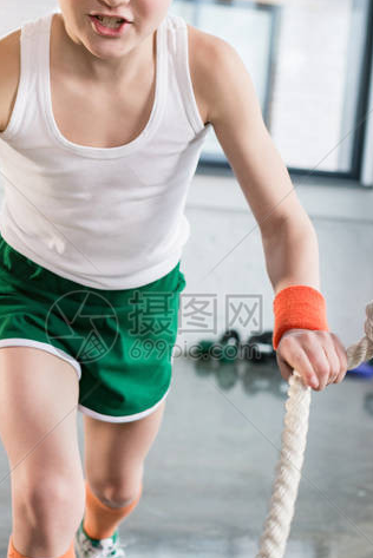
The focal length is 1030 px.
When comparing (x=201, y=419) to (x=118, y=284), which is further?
(x=201, y=419)

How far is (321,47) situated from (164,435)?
6.98 ft

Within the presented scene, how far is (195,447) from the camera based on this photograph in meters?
2.38

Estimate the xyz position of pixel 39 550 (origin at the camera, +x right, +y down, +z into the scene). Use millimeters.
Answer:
(-145, 268, 999)

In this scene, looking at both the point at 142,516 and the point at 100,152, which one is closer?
the point at 100,152

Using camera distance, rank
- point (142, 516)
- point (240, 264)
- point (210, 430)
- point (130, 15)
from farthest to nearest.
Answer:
point (240, 264) > point (210, 430) > point (142, 516) > point (130, 15)

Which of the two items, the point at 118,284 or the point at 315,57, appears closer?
the point at 118,284

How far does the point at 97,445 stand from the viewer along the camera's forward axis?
49.8 inches

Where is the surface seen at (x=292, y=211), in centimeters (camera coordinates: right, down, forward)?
(10, -7, 102)

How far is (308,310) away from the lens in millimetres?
920

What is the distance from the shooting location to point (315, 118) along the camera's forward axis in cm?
406

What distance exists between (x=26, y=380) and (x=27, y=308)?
101 mm

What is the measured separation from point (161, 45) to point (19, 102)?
6.7 inches

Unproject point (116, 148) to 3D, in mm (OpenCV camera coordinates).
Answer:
(-75, -139, 1096)

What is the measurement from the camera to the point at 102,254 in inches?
45.6

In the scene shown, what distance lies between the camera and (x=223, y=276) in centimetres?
319

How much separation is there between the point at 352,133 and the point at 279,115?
0.31m

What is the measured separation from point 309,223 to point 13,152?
332 millimetres

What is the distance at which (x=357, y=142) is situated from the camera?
4.09 metres

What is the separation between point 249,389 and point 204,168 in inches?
36.1

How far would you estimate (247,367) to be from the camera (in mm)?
3574

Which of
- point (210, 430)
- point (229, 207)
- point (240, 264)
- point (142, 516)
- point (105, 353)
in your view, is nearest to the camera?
point (105, 353)

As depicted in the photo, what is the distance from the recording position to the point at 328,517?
1.90 meters
